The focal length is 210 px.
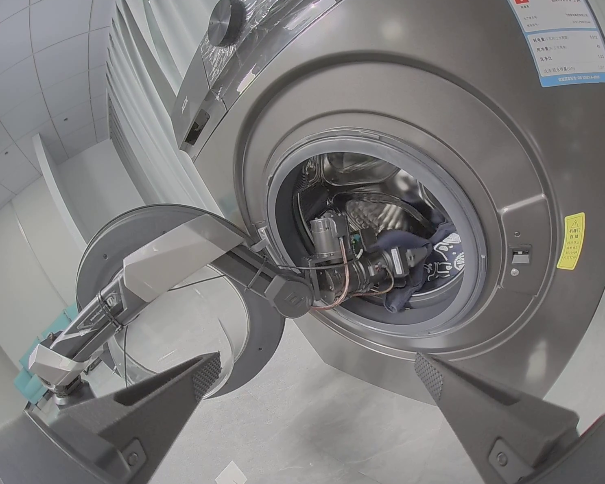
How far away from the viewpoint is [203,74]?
234 mm

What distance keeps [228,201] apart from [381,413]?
2.091 feet

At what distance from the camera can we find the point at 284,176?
0.27 m

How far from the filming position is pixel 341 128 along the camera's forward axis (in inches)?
7.49

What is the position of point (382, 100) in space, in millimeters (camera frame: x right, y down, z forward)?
(66, -121, 153)

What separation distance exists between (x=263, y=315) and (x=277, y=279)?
0.19 metres

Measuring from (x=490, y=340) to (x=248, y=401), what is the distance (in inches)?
30.89

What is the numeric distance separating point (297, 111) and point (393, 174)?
332mm

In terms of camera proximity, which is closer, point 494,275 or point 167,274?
point 494,275

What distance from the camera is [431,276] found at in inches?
16.20

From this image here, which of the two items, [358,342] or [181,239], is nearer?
[181,239]

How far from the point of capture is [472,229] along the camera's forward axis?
0.16 m

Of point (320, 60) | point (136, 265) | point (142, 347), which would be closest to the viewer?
point (320, 60)

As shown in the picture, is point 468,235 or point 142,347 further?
point 142,347

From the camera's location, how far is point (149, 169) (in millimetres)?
1928

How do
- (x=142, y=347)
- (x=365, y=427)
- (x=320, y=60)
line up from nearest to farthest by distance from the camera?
(x=320, y=60) < (x=142, y=347) < (x=365, y=427)

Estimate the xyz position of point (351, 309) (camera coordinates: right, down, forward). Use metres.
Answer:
(0.092, 0.126, 0.381)

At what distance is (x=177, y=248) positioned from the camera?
232mm

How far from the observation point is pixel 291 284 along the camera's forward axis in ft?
0.89

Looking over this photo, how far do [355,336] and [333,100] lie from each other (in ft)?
1.37

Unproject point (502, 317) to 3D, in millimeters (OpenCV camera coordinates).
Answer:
(231, 86, 175)

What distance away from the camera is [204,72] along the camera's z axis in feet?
0.76

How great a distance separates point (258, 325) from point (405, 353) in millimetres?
296
